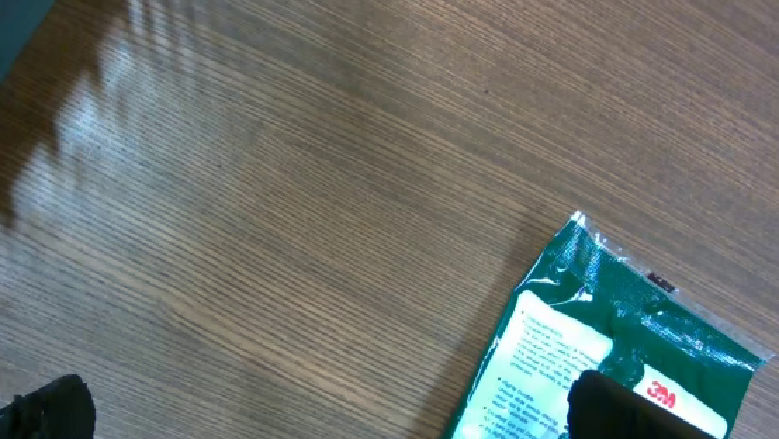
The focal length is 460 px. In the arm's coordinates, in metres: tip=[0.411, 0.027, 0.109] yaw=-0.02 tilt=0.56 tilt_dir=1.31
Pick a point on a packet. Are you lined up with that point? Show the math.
Packet: pixel (598, 315)
Spot straight below the gripper: (292, 332)
Gap right in the picture ~ 0.153 m
Gap up in the picture ~ 0.007 m
Picture right, in the arm's axes = (cos(yaw), sin(yaw)) = (cos(-0.02), sin(-0.02)) = (1.000, -0.020)
Picture up, in the arm's axes = (-sin(yaw), cos(yaw)) = (0.020, 1.000)
Move = gap right * picture right + gap up * picture up = 0.153 * (1.000, -0.020) + 0.007 * (0.020, 1.000) = (0.153, 0.004) m
Goal = tip + move = (0.411, 0.027) + (0.153, 0.004) = (0.564, 0.031) m
Length of the move = sqrt(0.153**2 + 0.004**2) = 0.153 m
Lined up (within 0.02 m)? 0.153 >= 0.02, so no
